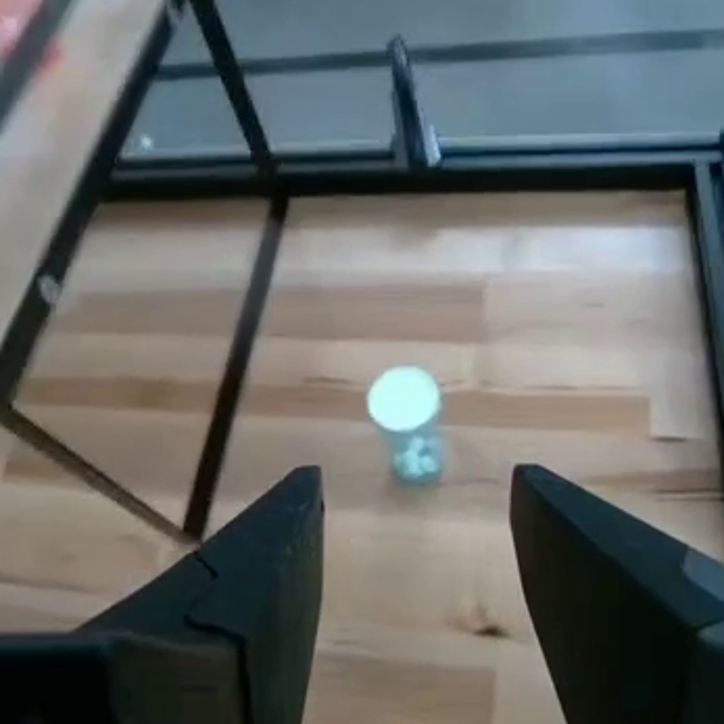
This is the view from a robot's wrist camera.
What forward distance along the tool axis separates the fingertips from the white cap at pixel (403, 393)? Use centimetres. approx. 13.8 centimetres
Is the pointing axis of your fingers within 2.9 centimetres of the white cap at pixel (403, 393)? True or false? false
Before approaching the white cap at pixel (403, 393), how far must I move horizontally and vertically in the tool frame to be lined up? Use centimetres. right by 0.4 centimetres, down by 3.9 centimetres
